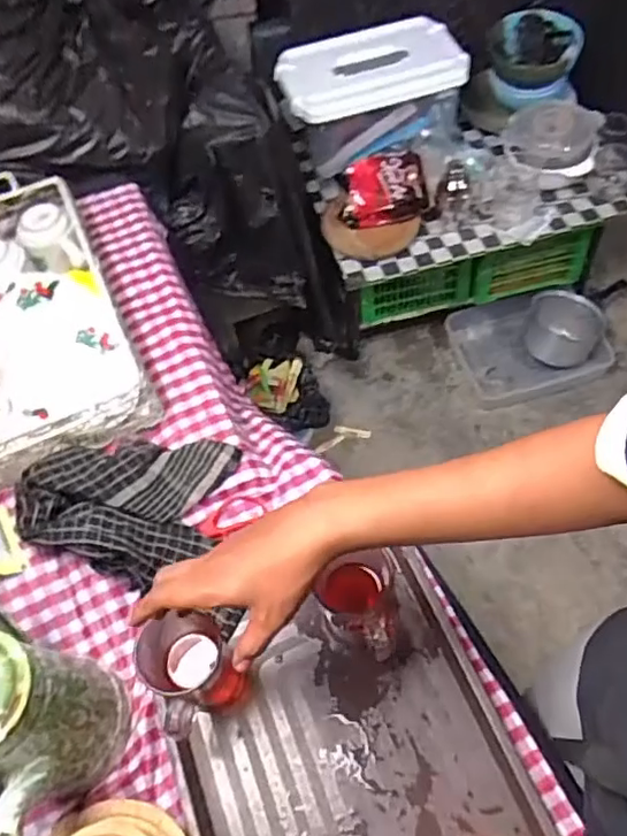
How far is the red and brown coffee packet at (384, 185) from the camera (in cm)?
146.7
